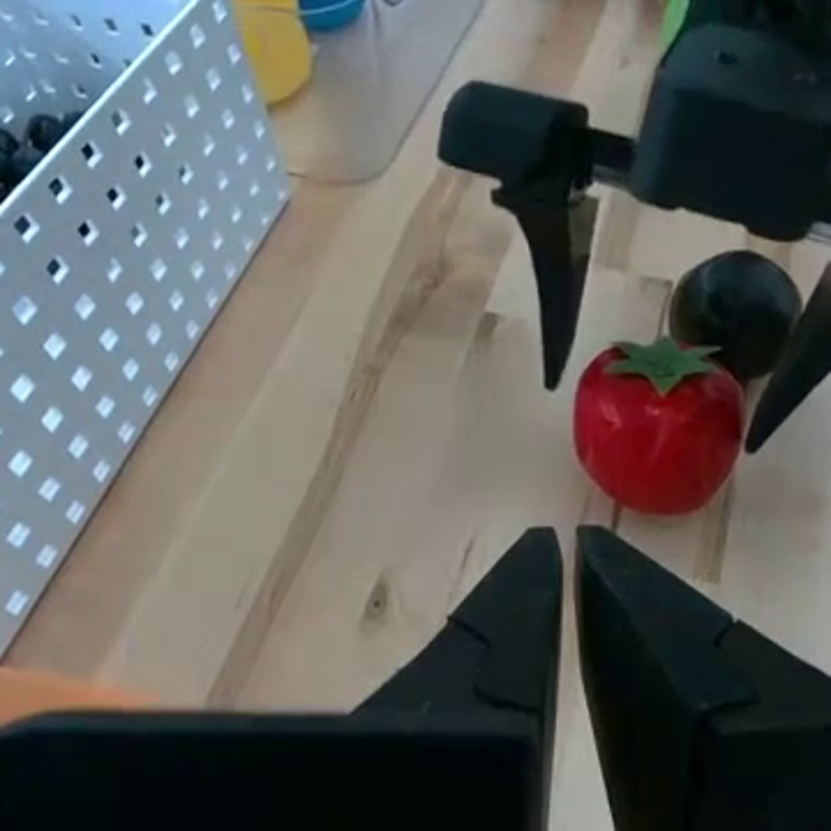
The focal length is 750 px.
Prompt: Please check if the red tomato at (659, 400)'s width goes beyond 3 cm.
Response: yes

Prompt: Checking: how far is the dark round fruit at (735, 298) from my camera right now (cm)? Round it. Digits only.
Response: 31

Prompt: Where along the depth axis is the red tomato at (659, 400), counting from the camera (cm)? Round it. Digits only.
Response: 27

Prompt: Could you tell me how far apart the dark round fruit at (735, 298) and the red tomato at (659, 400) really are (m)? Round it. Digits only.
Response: 0.08

